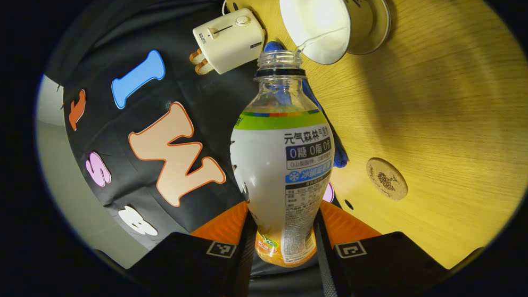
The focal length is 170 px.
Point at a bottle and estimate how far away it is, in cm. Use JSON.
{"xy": [280, 139], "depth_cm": 7.3}
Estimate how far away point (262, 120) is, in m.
0.077
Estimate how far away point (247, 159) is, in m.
0.075
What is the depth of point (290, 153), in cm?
7.2
